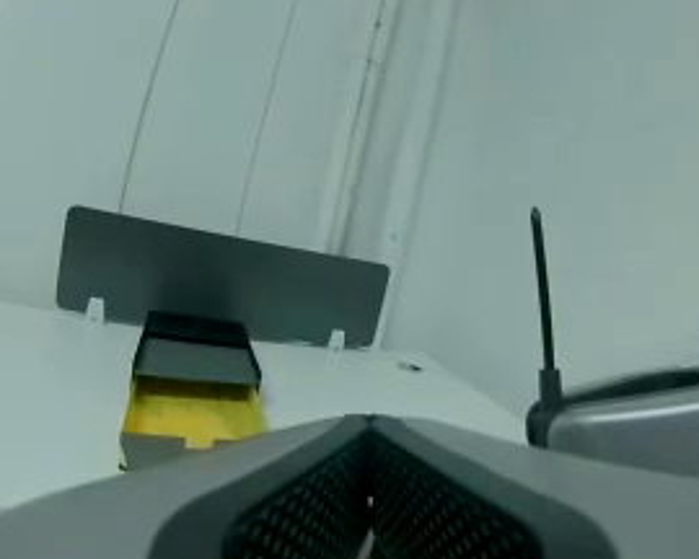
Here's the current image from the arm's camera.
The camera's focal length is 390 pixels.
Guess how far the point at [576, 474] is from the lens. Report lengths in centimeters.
Its depth is about 6.9 cm.
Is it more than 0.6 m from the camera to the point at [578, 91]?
yes
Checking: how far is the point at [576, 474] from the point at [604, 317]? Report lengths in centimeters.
It's about 87.4 cm.
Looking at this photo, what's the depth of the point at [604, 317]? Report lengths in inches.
It's roughly 30.4 in from the lens.
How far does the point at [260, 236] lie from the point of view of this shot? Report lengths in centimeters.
Maybe 106.1 cm.
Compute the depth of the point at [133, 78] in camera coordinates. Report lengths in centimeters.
It's 83.5 cm away.
